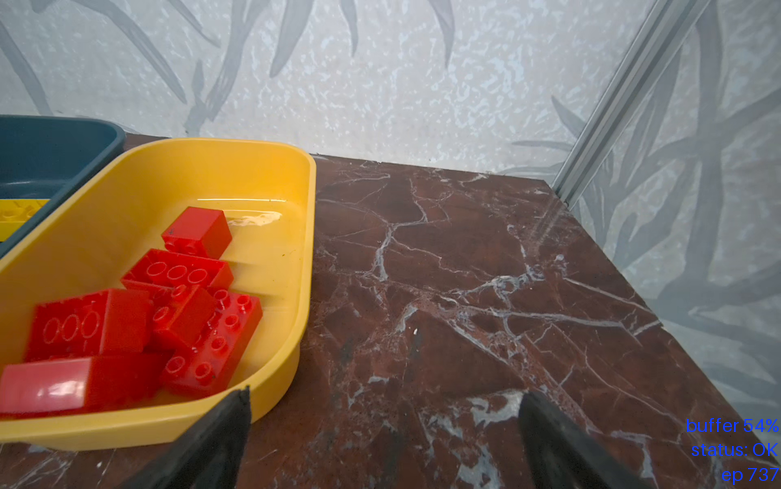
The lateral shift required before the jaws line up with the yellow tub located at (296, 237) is 83 mm to the left.
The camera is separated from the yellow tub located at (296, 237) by 282 mm.
